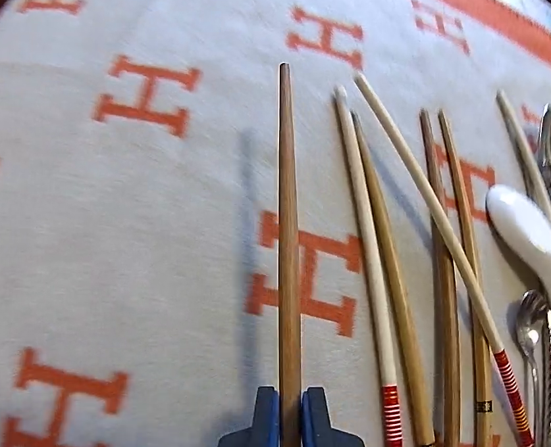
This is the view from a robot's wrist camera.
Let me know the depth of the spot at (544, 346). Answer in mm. ~181 mm
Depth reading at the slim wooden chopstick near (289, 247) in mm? ~140 mm
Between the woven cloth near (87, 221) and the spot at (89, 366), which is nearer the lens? The spot at (89, 366)
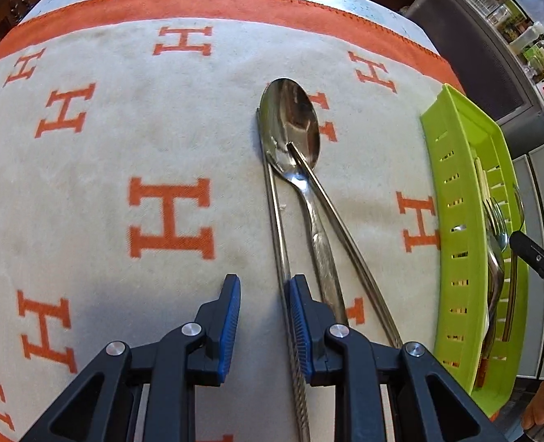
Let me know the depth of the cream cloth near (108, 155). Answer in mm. ~124 mm
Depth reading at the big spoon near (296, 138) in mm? ~139 mm
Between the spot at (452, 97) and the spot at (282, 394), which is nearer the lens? The spot at (282, 394)
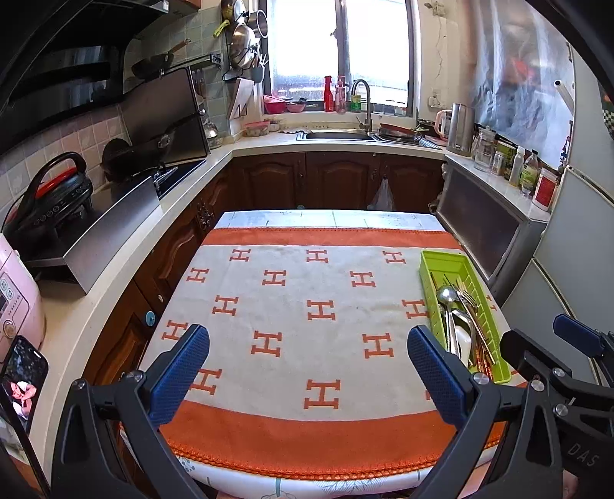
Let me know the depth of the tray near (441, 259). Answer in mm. ~450 mm
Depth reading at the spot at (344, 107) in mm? ~1331 mm
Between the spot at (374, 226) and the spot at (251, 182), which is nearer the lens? The spot at (374, 226)
